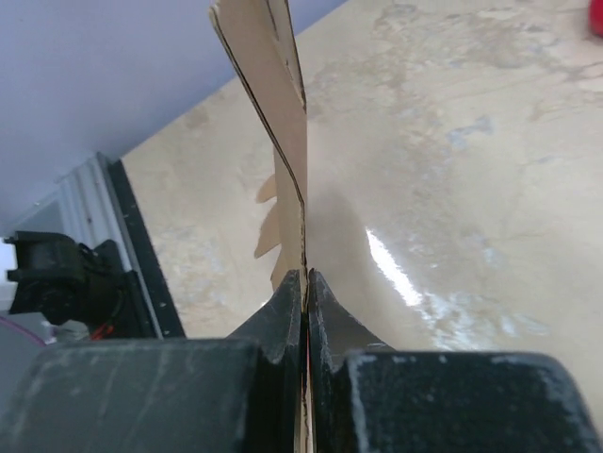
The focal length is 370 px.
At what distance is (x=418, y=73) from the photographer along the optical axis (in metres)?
0.521

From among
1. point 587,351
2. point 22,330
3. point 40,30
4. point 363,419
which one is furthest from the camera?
point 22,330

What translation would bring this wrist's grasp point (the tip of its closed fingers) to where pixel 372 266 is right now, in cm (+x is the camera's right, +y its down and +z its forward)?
(7.4, 2.1, 27.7)

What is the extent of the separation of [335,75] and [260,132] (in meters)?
0.145

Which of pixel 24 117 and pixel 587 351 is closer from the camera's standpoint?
pixel 587 351

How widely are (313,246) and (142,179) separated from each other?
1.069ft

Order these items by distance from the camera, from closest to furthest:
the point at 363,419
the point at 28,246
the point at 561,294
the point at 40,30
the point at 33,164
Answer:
the point at 363,419 → the point at 561,294 → the point at 28,246 → the point at 40,30 → the point at 33,164

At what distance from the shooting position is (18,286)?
1.201 ft

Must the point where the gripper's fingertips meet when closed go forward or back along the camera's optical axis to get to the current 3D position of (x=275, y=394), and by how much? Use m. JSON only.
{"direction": "back", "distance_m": 0.100}

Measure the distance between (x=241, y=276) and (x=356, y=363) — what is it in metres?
0.450

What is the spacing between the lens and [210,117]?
61.2 cm

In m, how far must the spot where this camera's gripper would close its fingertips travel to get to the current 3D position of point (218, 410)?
0.119

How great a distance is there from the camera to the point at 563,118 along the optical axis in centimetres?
43.0

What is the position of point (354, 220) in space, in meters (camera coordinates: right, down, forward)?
(0.056, -0.015, 0.457)

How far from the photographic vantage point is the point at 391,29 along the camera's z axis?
0.572 metres

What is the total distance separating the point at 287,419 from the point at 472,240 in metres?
0.389

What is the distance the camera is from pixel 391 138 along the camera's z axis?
49.0 centimetres

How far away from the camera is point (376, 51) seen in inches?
22.14

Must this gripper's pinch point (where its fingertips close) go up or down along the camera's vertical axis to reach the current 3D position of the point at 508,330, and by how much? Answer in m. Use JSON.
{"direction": "down", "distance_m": 0.078}

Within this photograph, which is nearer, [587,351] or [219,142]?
[587,351]

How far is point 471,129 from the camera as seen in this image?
46.0 centimetres

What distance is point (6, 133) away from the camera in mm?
563

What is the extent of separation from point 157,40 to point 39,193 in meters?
0.351

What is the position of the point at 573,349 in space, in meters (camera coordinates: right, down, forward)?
(0.243, 0.108, 0.336)

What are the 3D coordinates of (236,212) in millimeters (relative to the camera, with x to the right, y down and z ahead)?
(-100, -27, 515)

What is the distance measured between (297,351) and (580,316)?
1.240 feet
